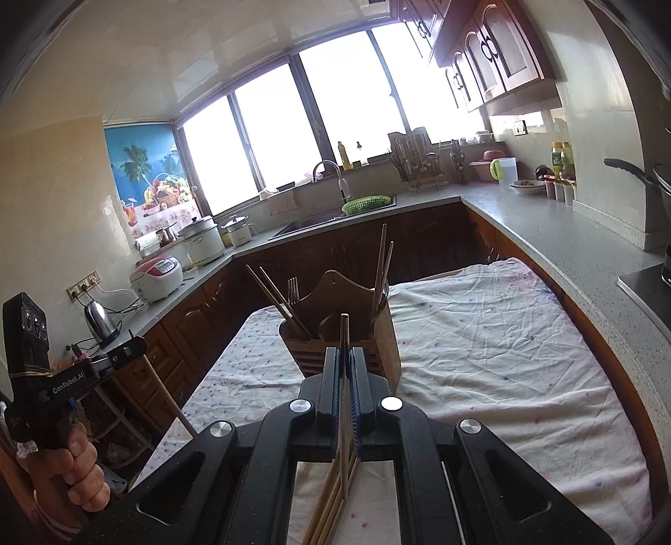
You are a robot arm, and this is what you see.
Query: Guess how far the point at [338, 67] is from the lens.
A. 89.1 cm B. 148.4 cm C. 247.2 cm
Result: B
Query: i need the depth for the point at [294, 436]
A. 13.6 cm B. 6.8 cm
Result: B
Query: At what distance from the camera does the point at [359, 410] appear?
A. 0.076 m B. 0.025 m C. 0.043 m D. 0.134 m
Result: A
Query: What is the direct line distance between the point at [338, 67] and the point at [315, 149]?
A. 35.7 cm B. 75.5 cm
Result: B
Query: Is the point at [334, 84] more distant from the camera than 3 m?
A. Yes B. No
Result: B
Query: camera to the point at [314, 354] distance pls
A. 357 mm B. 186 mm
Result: A
